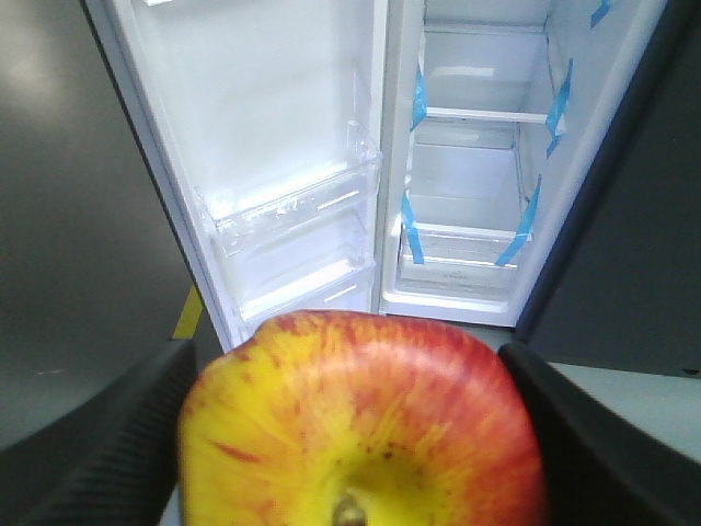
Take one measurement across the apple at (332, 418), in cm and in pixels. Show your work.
Actual size ≈ 6.7 cm
Opposite edges: (181, 418), (528, 418)
Size in pixels = 528 - 181 = 347 px
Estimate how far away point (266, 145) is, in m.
0.684
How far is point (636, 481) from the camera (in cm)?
7.0
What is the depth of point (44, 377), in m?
1.245
